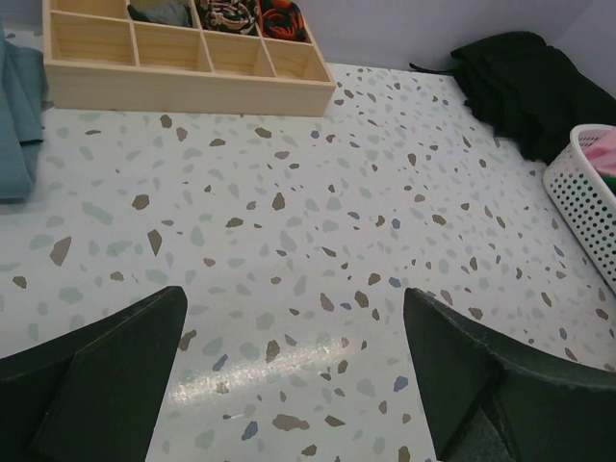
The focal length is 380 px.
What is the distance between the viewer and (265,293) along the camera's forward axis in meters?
0.356

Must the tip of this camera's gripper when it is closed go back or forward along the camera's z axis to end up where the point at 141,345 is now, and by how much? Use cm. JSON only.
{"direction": "back", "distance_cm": 3.8}

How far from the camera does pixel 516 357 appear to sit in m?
0.080

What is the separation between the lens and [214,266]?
0.352 metres

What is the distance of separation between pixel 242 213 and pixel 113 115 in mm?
175

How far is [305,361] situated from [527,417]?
0.287 m

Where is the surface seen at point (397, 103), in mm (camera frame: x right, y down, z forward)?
(132, -208, 596)

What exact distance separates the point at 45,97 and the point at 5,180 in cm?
13.6

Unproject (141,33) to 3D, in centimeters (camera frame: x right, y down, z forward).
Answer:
(-19.1, -22.3, 41.2)

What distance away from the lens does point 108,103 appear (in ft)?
1.282

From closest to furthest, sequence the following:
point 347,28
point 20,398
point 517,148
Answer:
point 20,398 → point 347,28 → point 517,148

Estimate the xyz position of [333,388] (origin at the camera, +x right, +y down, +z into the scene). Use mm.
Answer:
(17, 137, 333)

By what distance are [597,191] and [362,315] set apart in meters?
0.407

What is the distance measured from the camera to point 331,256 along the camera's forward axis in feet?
1.326

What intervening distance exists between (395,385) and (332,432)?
77 mm

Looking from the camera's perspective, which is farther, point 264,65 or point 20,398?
point 264,65

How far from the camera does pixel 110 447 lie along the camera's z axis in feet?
0.304

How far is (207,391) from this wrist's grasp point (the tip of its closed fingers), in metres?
0.195

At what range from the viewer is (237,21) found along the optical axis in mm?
447

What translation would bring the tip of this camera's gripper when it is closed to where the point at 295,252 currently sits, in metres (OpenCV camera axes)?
(-0.011, -0.005, 0.242)

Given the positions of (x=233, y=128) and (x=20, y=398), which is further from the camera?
(x=233, y=128)

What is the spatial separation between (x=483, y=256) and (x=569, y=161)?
0.749ft

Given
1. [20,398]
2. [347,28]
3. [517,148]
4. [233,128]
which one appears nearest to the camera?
[20,398]

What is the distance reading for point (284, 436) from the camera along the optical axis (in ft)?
0.982

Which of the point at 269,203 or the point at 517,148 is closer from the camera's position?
the point at 269,203

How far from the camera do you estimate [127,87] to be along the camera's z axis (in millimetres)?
382

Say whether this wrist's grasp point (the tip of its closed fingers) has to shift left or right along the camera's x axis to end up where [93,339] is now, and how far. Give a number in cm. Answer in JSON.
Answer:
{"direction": "left", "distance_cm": 4.6}
